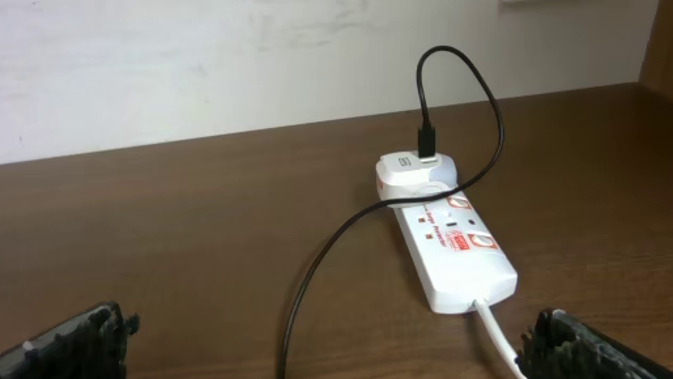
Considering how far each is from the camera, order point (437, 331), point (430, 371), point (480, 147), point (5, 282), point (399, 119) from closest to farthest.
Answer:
point (430, 371) < point (437, 331) < point (5, 282) < point (480, 147) < point (399, 119)

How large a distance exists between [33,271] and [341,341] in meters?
0.303

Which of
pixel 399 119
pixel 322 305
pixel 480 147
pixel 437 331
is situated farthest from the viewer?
pixel 399 119

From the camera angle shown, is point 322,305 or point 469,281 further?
point 322,305

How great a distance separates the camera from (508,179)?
18.20 inches

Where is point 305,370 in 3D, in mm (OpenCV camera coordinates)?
(-21, 119, 284)

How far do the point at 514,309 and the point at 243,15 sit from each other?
45.8cm

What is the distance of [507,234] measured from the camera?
0.384 meters

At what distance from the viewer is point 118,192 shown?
1.657 feet

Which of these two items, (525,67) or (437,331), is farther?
(525,67)

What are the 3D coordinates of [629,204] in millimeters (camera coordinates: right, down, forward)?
(280, 14, 407)

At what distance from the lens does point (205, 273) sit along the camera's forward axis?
37.1 cm

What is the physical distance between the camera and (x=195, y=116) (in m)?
0.598

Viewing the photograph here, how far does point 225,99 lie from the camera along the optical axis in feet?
1.941

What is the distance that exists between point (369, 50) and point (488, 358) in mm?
430

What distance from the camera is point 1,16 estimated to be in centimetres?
50.2

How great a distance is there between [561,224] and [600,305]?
0.097 m

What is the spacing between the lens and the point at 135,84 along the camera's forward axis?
56.4 cm

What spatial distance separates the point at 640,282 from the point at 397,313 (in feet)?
0.610

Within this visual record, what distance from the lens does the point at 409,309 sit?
1.053ft

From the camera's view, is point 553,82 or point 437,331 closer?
point 437,331

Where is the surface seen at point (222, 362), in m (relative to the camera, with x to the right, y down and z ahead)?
(-0.078, 0.118, 0.294)

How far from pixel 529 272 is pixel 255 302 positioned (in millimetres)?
220
